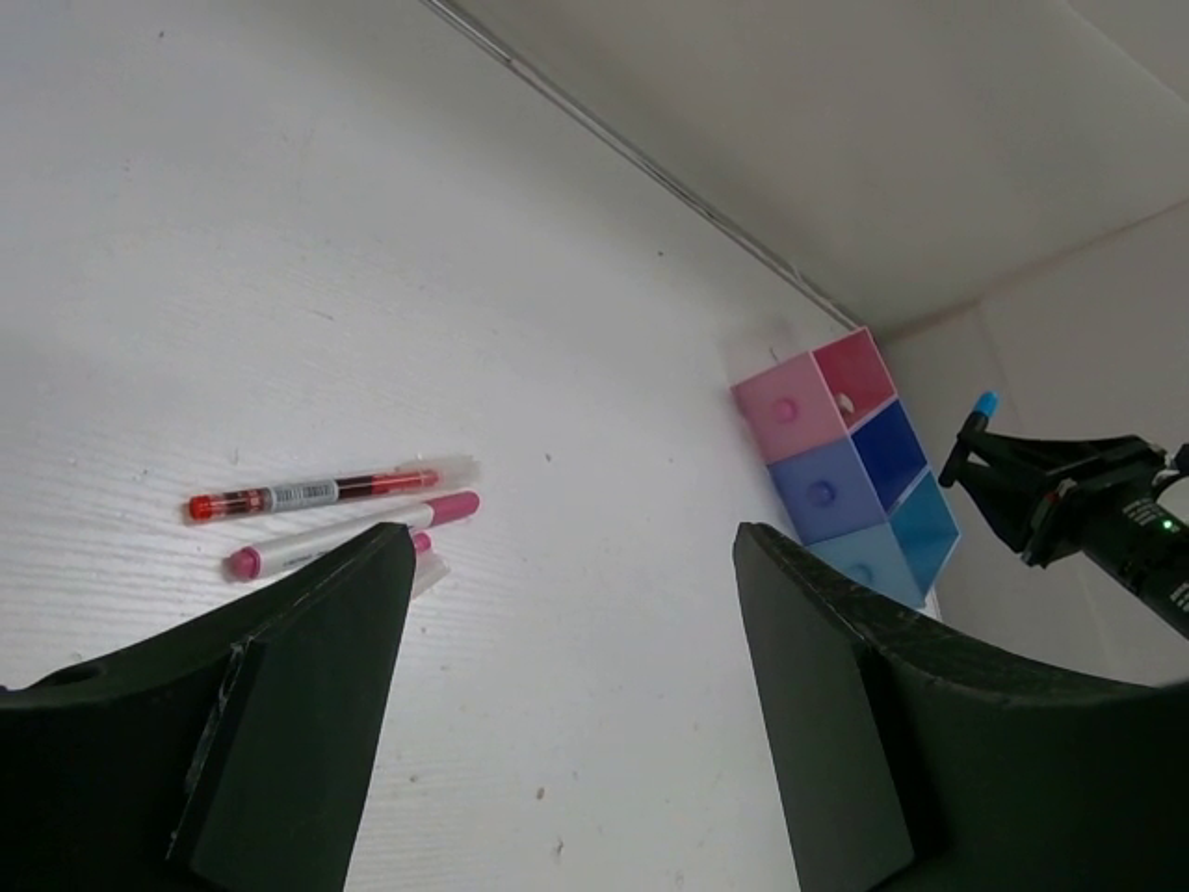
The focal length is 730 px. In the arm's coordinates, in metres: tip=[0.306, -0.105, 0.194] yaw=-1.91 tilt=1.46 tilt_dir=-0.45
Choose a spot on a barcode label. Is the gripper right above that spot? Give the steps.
Barcode label: at (316, 493)
Where the gripper would land: (229, 684)
Error right in the picture ~ 0.014 m
Error up in the picture ~ 0.081 m
Picture right, in the arm's axes = (cos(yaw), sin(yaw)) = (cos(-1.91), sin(-1.91)) = (-0.333, -0.943)
Picture up, in the arm's axes = (-sin(yaw), cos(yaw)) = (0.943, -0.333)
Move = error right * picture right + error up * picture up = 0.014 * (-0.333, -0.943) + 0.081 * (0.943, -0.333) = (0.072, -0.040) m
Goal = tip + move = (0.306, -0.105) + (0.072, -0.040) = (0.378, -0.145) m
Distance to move = sqrt(0.072**2 + (-0.040)**2) = 0.082 m
Lined up (within 0.02 m)? 0.082 >= 0.02, so no
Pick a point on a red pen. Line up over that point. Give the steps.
Red pen: at (452, 472)
Where the gripper would land: (229, 684)
Error right in the picture ~ 0.082 m
Error up in the picture ~ 0.119 m
Picture right, in the arm's axes = (cos(yaw), sin(yaw)) = (cos(-1.91), sin(-1.91)) = (-0.333, -0.943)
Picture up, in the arm's axes = (-sin(yaw), cos(yaw)) = (0.943, -0.333)
Move = error right * picture right + error up * picture up = 0.082 * (-0.333, -0.943) + 0.119 * (0.943, -0.333) = (0.085, -0.117) m
Goal = tip + move = (0.306, -0.105) + (0.085, -0.117) = (0.391, -0.222) m
Distance to move = sqrt(0.085**2 + (-0.117)**2) = 0.145 m
Already lined up (within 0.02 m)? 0.145 >= 0.02, so no
